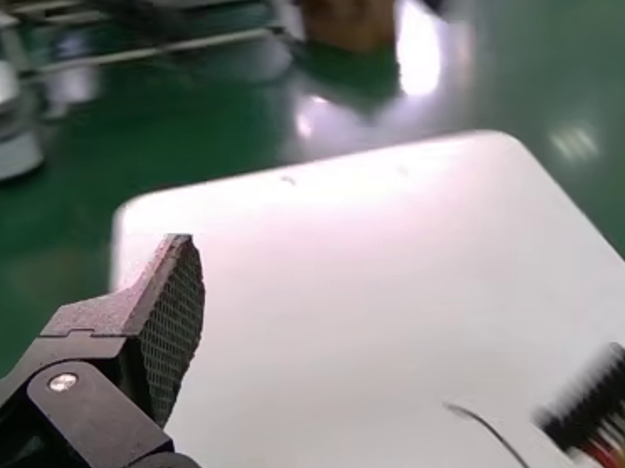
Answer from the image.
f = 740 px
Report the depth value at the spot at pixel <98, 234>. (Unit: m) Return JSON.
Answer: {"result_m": 2.17}
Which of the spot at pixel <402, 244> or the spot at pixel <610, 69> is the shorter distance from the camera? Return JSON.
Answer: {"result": "spot at pixel <402, 244>"}
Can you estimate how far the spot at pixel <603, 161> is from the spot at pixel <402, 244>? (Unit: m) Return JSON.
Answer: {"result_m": 1.54}
